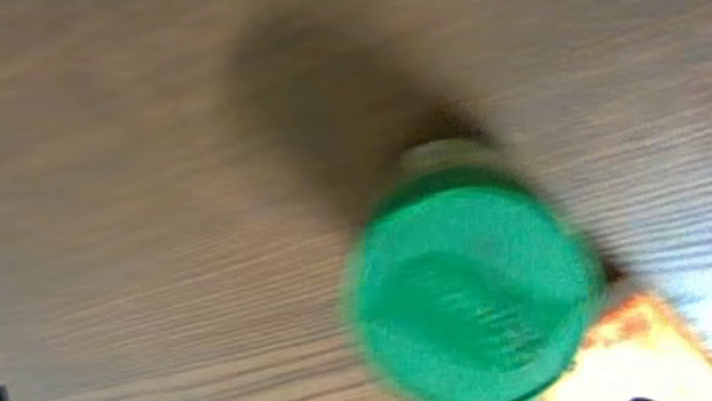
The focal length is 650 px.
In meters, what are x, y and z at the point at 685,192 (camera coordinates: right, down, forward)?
(0.119, -0.003, 0.246)

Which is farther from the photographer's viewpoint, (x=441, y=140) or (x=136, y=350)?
(x=136, y=350)

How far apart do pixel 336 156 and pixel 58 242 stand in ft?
0.43

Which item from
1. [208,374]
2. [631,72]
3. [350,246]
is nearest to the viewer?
[631,72]

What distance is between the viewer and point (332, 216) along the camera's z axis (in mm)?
262

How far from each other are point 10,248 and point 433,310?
0.21 m

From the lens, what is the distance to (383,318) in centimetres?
18.4

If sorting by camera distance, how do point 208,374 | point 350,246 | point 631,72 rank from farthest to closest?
point 208,374 > point 350,246 > point 631,72

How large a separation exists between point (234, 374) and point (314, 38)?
0.490ft

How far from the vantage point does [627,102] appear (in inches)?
9.47

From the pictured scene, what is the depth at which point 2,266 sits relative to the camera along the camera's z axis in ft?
0.94

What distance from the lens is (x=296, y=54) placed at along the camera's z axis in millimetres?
248

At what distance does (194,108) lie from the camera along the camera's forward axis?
25.7cm

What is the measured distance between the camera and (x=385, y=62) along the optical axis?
24.5 cm

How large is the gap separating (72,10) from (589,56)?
0.657 feet

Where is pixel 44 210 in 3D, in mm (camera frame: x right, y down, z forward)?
(-138, 4, 276)

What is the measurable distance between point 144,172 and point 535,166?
15.7cm

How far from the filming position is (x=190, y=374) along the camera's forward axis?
288 millimetres

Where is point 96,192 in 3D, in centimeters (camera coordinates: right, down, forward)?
(-11.2, -0.3, 27.1)

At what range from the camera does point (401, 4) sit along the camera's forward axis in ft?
0.79

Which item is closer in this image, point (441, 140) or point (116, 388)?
point (441, 140)
